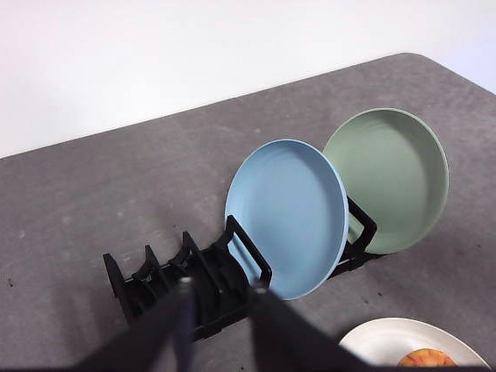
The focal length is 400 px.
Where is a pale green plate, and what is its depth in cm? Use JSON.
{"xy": [387, 157], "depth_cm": 55.6}
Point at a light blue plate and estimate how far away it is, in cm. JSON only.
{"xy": [286, 197], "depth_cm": 51.6}
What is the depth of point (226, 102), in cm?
88.3
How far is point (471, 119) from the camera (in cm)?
85.2
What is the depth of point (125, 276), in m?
0.557
